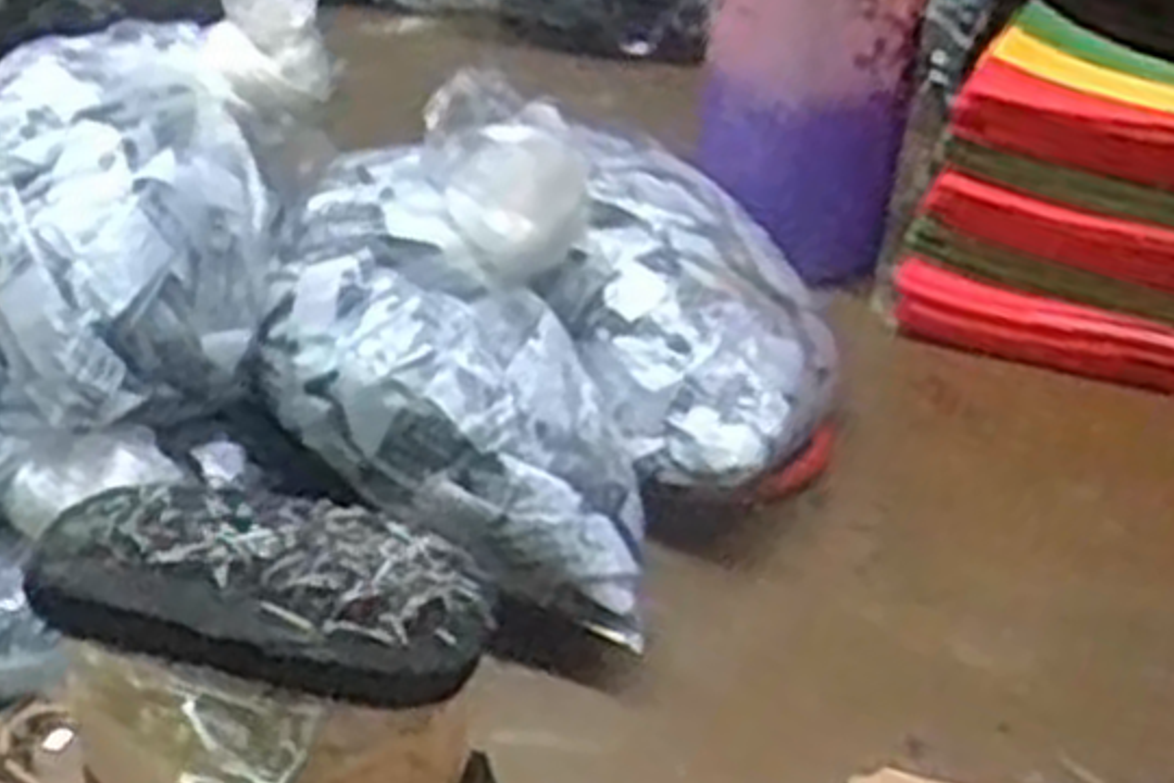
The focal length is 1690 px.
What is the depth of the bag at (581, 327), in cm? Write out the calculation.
Edges: (343, 156), (745, 498)
True span ≈ 19.1 cm
Apparent span = √((745 − 343)² + (498 − 156)²) = 528 px
Distance from the camera = focal length × true span / apparent span = 1690 × 19.1 / 528 = 61.1 cm
